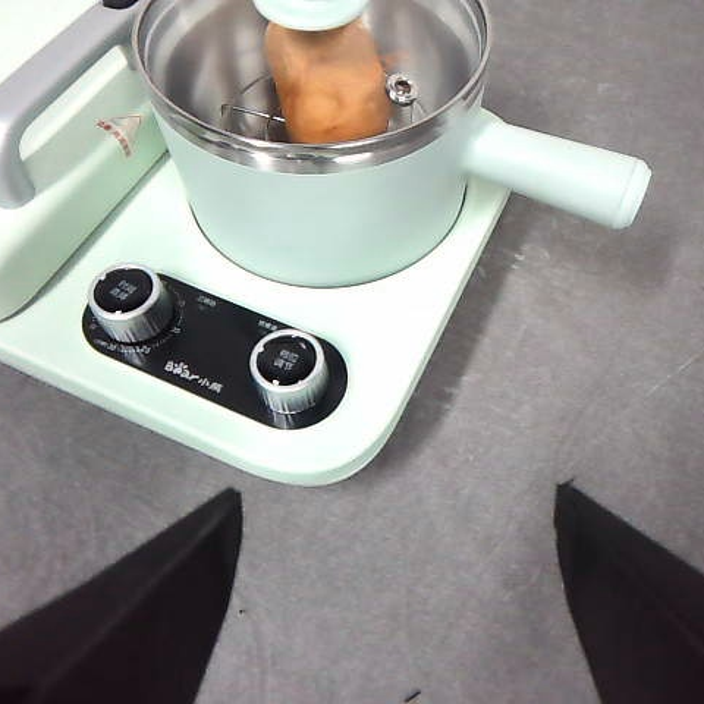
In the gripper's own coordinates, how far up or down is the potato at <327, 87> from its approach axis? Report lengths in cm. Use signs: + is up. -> 7.4
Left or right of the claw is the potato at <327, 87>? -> left
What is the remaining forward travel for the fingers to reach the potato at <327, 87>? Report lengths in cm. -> 21.5
